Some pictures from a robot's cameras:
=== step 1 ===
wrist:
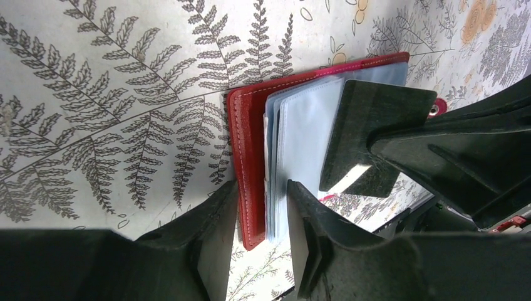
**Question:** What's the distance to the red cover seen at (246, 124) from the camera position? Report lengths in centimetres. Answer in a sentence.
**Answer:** That's 13.5 centimetres.

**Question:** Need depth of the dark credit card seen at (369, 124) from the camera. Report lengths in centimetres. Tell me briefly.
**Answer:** 17.2 centimetres, roughly.

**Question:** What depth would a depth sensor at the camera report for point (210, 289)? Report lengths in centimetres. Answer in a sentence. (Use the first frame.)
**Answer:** I'd say 7.6 centimetres.

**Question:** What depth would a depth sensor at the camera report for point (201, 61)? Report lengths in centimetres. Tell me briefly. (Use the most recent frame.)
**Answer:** Estimated at 11.4 centimetres.

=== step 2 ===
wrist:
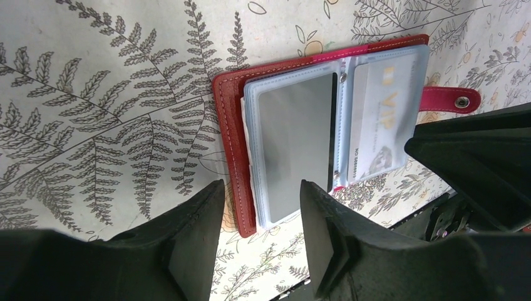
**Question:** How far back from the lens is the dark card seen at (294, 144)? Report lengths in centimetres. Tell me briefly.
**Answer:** 15.5 centimetres, roughly.

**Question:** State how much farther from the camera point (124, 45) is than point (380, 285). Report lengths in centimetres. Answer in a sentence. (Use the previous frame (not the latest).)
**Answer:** Point (124, 45) is 5.7 centimetres farther back.

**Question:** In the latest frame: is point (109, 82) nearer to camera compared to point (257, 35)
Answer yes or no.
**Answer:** Yes

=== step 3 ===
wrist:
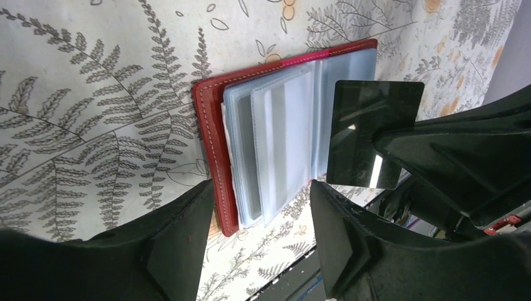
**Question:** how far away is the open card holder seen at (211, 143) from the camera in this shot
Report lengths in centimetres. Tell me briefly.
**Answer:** About 14.5 centimetres from the camera.

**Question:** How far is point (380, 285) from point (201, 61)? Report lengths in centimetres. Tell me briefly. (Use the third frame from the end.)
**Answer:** ~10.5 centimetres

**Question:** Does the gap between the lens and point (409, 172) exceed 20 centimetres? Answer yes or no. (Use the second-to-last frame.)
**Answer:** Yes

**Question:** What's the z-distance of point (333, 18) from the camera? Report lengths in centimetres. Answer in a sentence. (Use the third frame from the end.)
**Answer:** The depth is 15.1 centimetres.

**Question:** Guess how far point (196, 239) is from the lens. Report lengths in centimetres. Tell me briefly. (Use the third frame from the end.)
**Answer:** Depth: 6.9 centimetres.

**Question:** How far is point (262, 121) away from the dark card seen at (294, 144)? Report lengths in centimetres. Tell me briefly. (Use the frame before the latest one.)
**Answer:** Somewhere around 2.7 centimetres.

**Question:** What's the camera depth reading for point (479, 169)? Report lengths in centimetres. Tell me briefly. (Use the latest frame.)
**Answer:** 16.9 centimetres.

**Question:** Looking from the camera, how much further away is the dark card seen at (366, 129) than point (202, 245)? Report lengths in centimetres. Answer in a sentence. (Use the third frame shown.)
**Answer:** The gap is 6.9 centimetres.

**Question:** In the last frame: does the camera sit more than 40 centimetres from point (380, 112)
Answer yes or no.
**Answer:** No

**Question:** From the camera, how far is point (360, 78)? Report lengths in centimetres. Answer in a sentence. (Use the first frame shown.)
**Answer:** The depth is 17.7 centimetres.

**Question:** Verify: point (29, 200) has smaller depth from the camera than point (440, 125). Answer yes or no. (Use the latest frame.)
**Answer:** Yes

